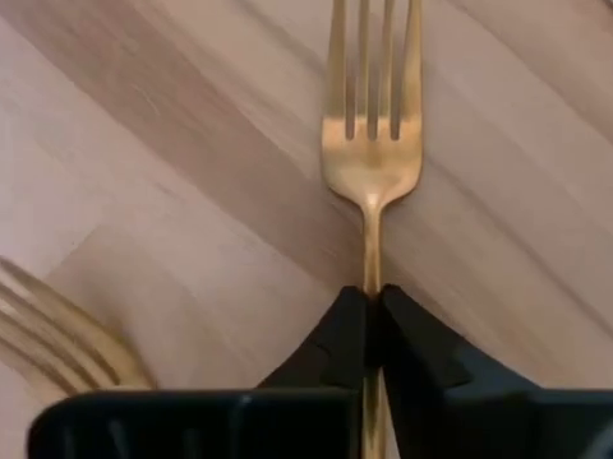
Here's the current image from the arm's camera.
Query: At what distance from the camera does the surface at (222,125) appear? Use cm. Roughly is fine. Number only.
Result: 12
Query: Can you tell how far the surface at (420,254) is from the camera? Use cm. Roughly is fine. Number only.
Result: 11
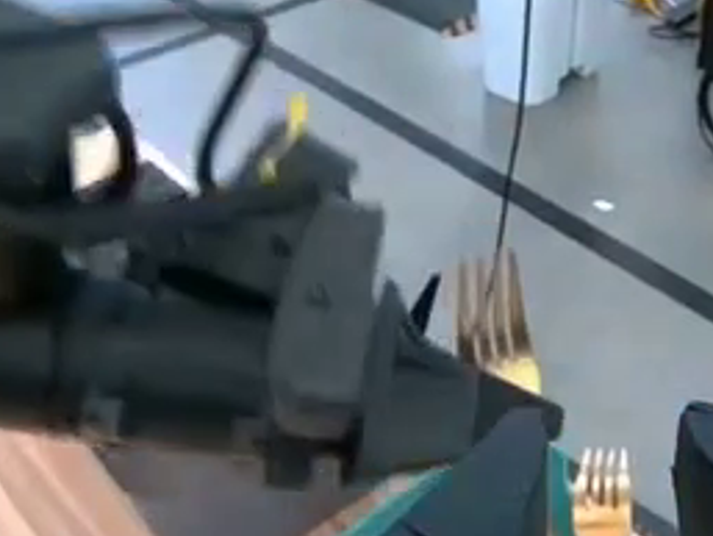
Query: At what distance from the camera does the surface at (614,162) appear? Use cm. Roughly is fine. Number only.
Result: 219
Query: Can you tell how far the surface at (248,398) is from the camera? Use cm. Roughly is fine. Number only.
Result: 26
